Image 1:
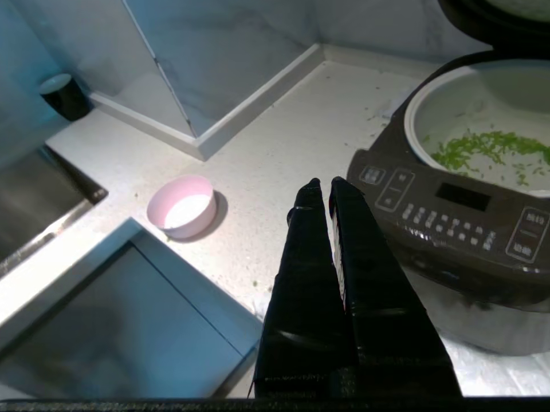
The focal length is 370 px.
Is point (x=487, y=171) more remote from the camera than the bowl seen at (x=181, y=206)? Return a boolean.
False
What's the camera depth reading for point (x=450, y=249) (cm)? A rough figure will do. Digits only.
28
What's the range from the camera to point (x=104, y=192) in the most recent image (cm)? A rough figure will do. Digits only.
80
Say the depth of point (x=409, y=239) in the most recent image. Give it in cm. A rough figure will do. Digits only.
30
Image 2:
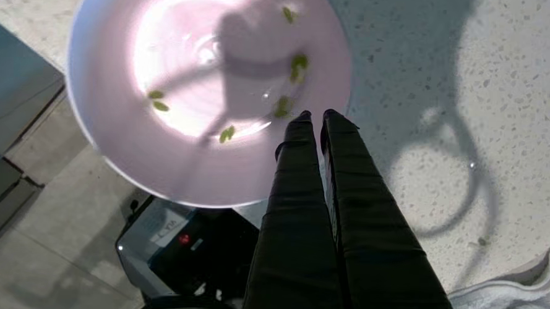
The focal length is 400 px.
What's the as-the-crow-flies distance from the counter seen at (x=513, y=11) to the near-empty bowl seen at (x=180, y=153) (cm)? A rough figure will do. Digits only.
19
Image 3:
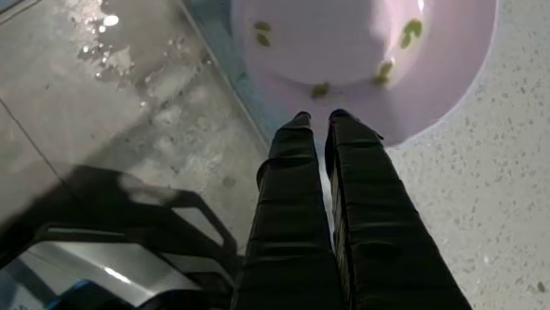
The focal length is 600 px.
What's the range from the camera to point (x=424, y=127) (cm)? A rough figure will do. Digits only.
27
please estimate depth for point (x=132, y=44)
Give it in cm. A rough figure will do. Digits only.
29
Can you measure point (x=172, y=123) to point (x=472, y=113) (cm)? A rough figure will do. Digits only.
16
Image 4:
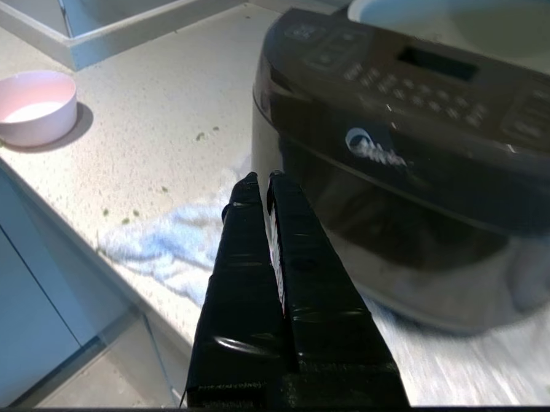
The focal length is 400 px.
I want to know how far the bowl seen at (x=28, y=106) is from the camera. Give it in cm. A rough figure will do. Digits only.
51
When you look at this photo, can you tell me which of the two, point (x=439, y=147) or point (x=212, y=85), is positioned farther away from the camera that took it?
point (x=212, y=85)
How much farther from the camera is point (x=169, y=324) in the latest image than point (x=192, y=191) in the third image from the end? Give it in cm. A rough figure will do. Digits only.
13
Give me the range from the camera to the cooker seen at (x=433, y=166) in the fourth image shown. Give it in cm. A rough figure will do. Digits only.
20
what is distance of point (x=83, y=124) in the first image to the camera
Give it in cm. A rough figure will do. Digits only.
100
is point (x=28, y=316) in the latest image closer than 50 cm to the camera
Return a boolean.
False
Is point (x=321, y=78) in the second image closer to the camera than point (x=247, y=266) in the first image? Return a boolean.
True
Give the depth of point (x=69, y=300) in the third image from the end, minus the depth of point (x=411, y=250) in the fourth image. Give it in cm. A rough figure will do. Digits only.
113
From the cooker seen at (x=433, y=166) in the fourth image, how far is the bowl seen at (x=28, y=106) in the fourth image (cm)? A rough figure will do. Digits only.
52
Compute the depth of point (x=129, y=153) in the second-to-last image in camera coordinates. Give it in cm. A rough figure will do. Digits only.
31
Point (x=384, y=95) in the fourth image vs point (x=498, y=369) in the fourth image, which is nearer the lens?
point (x=384, y=95) in the fourth image
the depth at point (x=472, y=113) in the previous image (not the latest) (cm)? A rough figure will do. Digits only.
33
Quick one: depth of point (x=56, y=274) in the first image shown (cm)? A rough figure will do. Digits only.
66
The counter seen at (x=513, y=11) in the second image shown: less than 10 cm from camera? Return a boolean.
False
